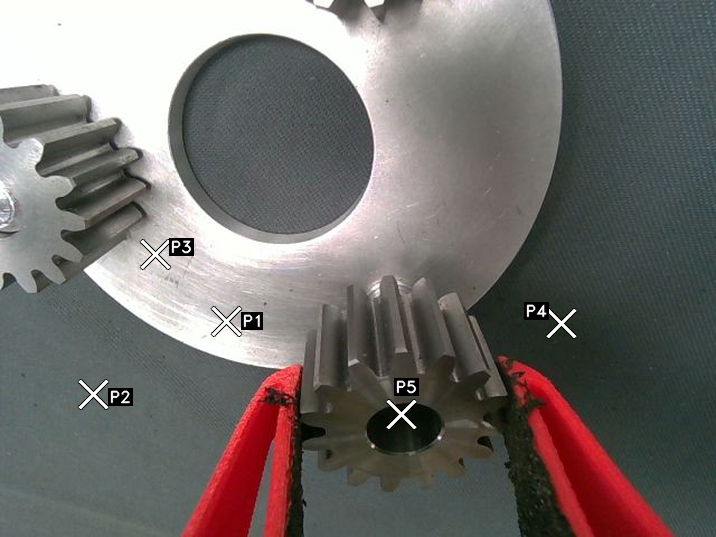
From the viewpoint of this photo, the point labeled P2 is 0.158m away.
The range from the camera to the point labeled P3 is 0.119m.
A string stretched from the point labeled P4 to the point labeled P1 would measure 0.102m.
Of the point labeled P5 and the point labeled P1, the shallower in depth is the point labeled P5.
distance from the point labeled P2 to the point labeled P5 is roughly 0.128m
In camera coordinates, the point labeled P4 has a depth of 0.132m.
